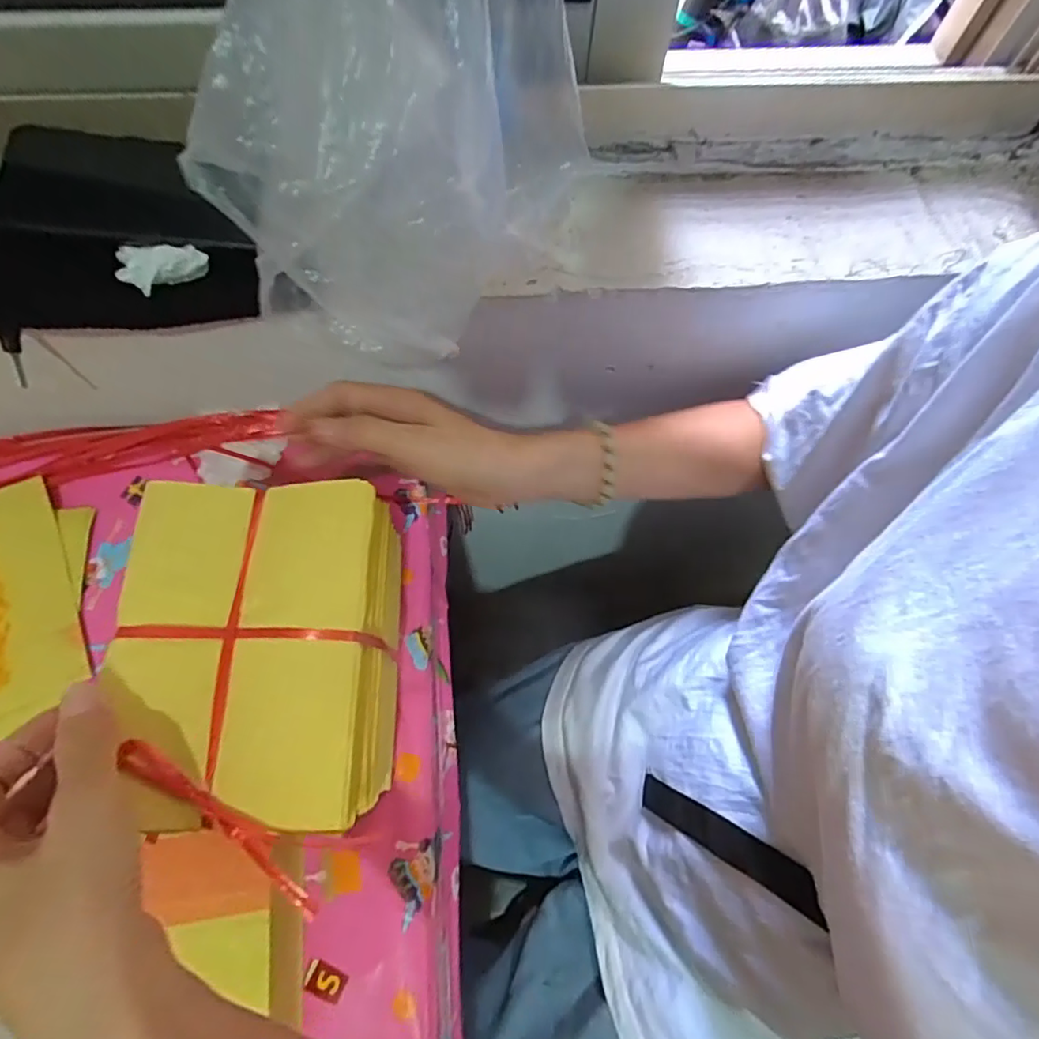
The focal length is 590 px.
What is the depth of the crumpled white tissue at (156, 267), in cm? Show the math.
Opposite edges: (114, 273), (208, 270)
Physical size ≈ 5.5 cm
Apparent size = √((208 - 114)² + (273 - 270)²) = 94 px
Depth = focal length × physical size / apparent size = 590 × 5.5 / 94 = 34.5 cm
